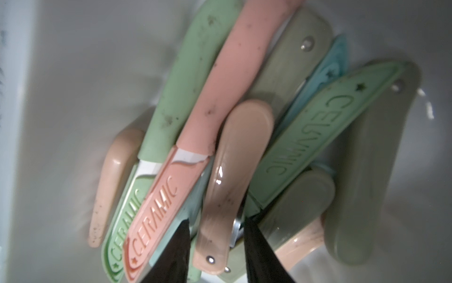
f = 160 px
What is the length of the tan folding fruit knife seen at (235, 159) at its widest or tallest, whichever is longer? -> 3.3 inches
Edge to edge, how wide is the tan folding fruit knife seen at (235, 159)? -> 0.7 inches
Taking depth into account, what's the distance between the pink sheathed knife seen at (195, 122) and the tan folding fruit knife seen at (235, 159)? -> 1.0 inches
